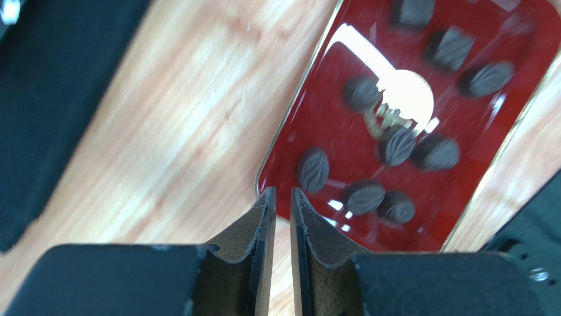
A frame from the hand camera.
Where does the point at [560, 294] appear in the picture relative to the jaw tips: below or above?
Below.
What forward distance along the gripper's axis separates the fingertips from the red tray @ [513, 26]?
14.4 centimetres.
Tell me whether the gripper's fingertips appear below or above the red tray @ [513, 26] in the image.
Below.
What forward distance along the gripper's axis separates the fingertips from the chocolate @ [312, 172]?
5.6 centimetres.
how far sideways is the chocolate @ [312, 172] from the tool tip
Right 2.2 centimetres.
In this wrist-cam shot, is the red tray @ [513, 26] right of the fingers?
Yes.
